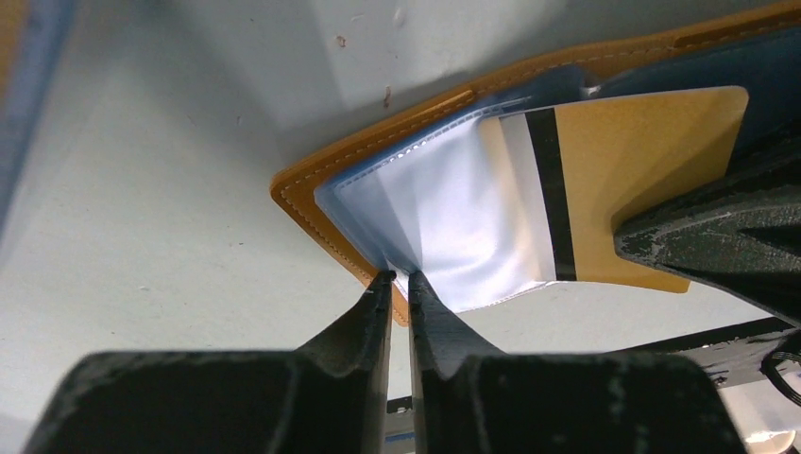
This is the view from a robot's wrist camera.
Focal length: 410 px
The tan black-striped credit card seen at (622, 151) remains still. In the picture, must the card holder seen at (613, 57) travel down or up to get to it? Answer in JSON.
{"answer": "down"}

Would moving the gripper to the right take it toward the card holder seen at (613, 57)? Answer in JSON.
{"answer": true}

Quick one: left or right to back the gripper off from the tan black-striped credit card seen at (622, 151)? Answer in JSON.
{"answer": "left"}

